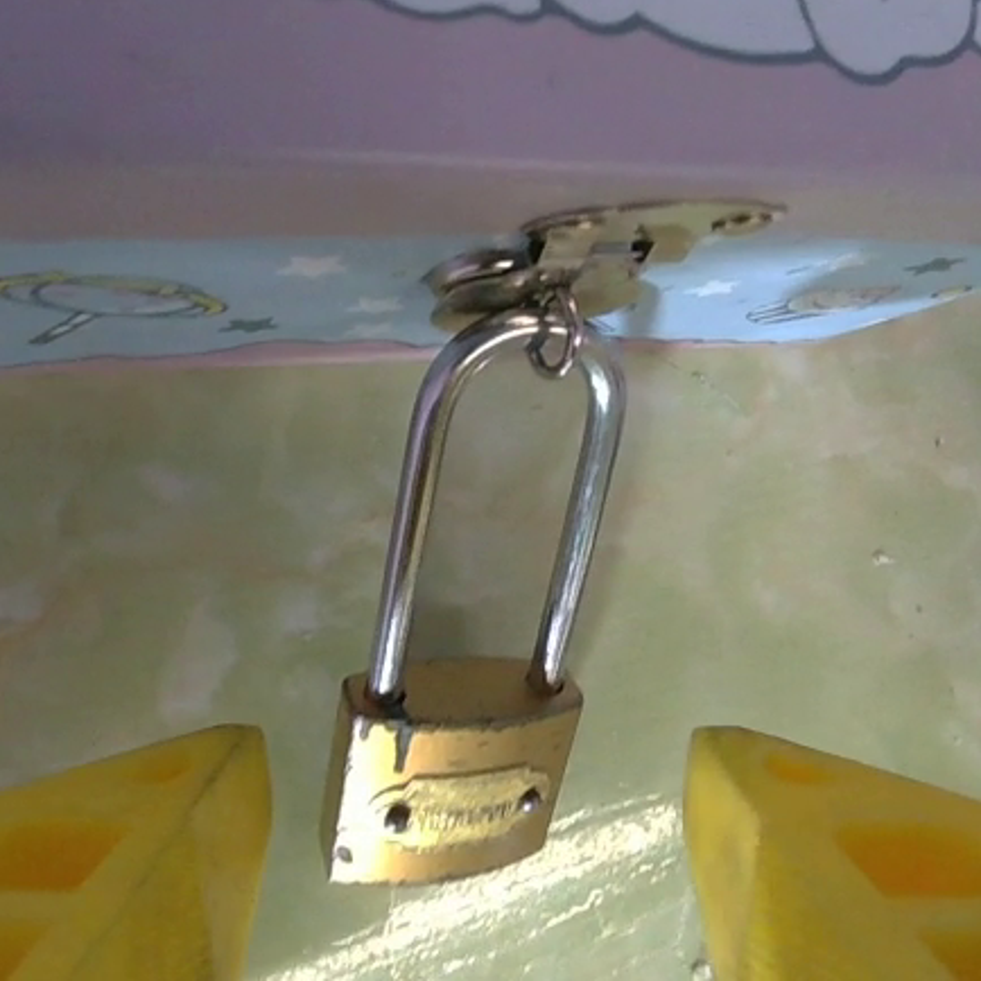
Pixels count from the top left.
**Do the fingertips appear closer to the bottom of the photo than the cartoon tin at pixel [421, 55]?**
yes

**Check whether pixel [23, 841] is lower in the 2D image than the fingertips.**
yes

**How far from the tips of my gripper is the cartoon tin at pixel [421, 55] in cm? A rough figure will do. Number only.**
7

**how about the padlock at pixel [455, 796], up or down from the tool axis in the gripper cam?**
down

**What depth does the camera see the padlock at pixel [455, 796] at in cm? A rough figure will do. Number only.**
11

